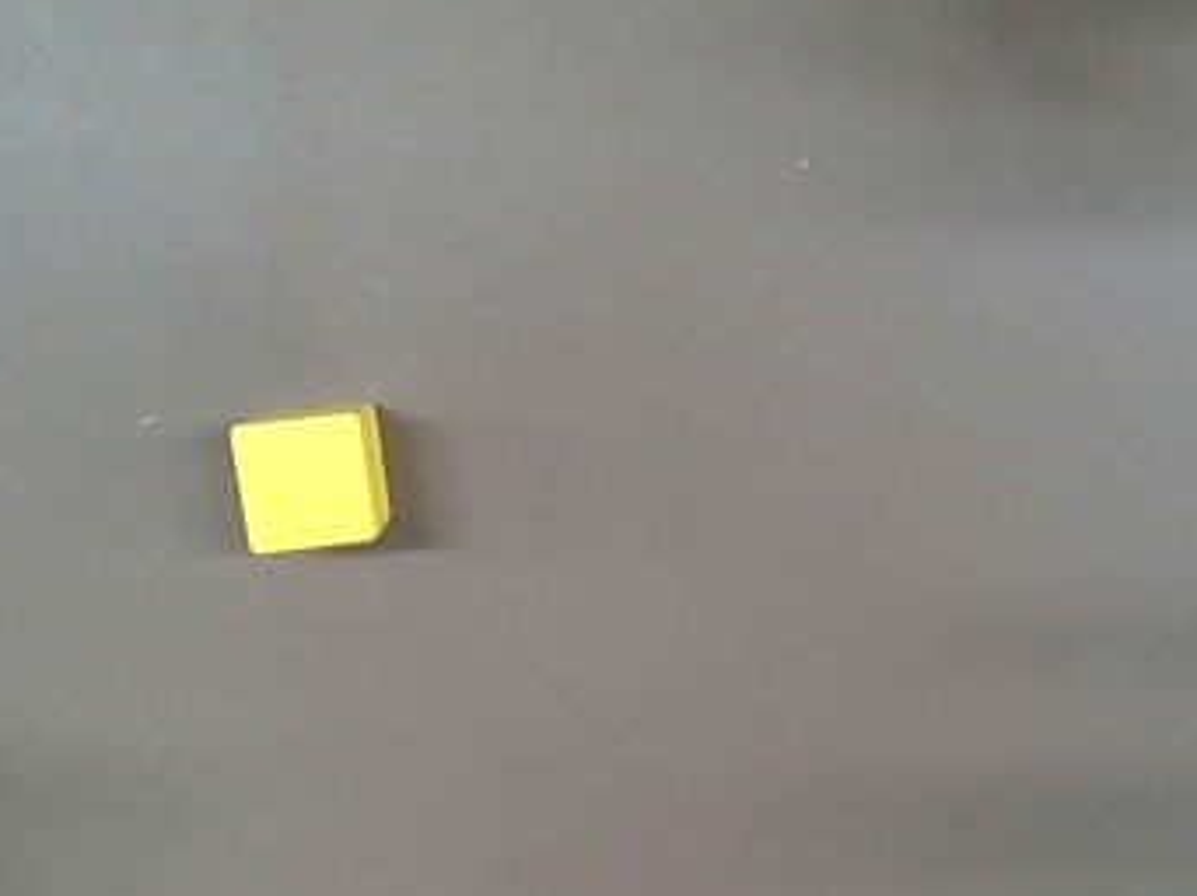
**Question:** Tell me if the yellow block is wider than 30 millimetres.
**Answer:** yes

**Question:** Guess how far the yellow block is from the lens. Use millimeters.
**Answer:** 517

